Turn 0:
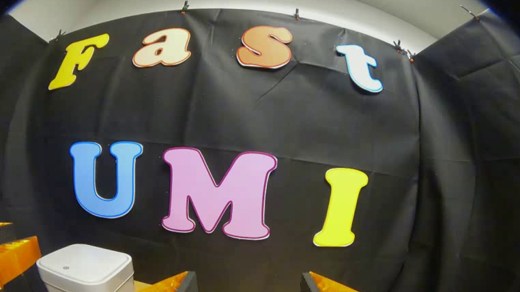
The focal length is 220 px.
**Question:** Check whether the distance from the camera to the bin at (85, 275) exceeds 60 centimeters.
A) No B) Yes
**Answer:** A

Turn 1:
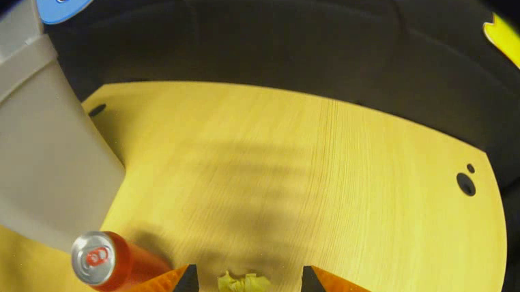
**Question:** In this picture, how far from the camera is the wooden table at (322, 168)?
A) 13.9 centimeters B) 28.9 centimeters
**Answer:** B

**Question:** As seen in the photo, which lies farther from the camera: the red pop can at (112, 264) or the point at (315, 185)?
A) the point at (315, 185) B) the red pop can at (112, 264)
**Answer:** A

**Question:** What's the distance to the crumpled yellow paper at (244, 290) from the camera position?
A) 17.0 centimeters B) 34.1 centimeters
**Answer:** A

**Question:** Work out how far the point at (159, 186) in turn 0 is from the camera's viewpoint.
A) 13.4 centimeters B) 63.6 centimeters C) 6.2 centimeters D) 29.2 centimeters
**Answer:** B

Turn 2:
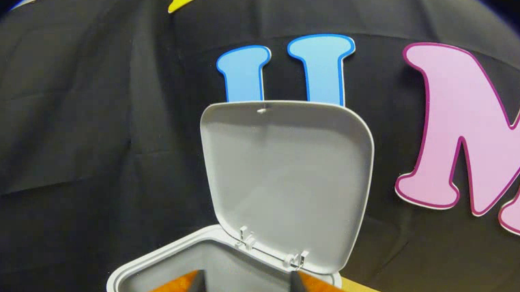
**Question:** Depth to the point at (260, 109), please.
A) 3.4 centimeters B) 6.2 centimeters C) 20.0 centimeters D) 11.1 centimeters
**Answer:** C

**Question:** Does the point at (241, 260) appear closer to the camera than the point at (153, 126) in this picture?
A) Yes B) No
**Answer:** A

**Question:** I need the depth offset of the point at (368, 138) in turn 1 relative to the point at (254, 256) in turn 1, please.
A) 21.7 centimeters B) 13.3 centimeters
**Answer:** B

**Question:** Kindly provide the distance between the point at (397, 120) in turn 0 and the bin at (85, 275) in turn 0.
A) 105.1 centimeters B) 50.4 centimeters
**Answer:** A

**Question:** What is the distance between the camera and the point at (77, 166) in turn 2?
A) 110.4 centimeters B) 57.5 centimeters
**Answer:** B

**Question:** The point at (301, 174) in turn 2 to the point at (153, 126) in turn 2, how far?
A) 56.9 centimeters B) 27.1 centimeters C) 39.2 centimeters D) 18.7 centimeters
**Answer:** A

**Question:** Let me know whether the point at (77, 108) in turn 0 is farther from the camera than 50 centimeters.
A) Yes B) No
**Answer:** A

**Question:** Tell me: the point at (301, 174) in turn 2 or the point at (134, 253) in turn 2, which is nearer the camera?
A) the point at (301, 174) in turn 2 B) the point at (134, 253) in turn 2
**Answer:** A

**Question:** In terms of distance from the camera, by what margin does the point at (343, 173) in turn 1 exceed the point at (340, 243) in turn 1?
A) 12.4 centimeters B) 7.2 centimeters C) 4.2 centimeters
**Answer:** B

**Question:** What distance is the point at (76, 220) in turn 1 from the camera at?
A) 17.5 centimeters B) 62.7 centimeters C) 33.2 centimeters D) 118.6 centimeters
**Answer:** A

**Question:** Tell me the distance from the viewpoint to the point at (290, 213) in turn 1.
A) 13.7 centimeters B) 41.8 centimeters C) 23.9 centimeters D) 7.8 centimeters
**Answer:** C

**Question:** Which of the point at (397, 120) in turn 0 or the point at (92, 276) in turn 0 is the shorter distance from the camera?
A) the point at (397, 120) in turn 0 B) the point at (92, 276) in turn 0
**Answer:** B

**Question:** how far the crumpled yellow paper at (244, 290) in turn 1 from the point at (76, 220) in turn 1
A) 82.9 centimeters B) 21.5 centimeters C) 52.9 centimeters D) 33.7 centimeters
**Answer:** B

